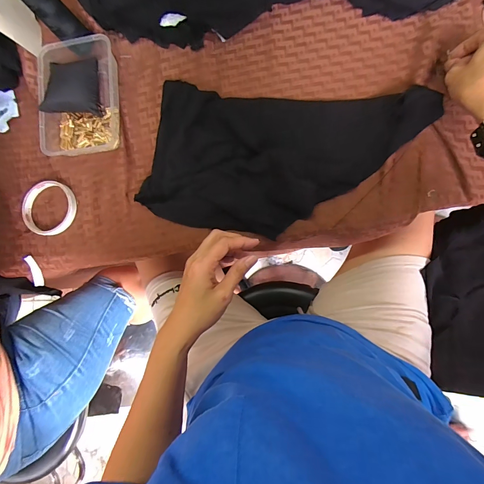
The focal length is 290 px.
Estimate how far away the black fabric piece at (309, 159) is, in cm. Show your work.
Edges: (160, 110), (442, 116)
Actual span ~ 40.9 cm
Apparent span = sqrt((442 - 160)**2 + (116 - 110)**2) = 282 px
Depth = focal length * actual span / apparent span = 290 * 40.9 / 282 = 42.1 cm
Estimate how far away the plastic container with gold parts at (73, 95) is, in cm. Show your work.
Edges: (78, 37), (78, 155)
Actual span ~ 18.3 cm
Apparent span = 155 - 37 = 118 px
Depth = focal length * actual span / apparent span = 290 * 18.3 / 118 = 45.0 cm
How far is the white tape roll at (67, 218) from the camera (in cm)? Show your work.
Edges: (21, 207), (77, 207)
Actual span ~ 8.7 cm
Apparent span = 77 - 21 = 56 px
Depth = focal length * actual span / apparent span = 290 * 8.7 / 56 = 45.1 cm
